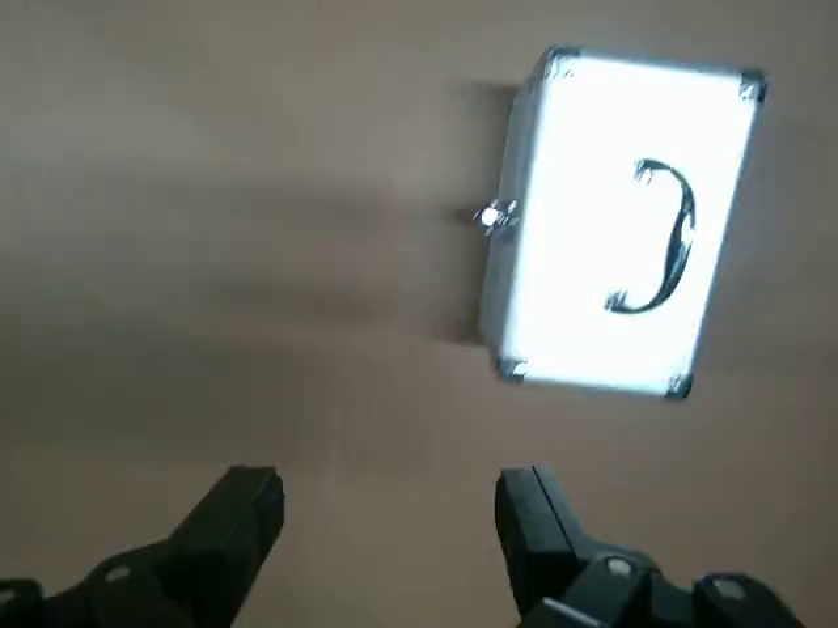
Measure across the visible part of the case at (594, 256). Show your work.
True size ≈ 24.8 cm
Edges: (563, 382), (644, 62)
Size in the image = √((644 − 563)² + (382 − 62)²) = 330 px
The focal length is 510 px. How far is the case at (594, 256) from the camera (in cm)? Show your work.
Distance from the camera = focal length × true size ÷ size in the image = 510 × 24.8 ÷ 330 = 38.3 cm
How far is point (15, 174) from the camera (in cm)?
51.3
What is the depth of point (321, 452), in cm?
58.0
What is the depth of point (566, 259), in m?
0.395
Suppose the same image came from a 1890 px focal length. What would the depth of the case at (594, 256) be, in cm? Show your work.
Distance from the camera = focal length × true size ÷ size in the image = 1890 × 24.8 ÷ 330 = 142.0 cm
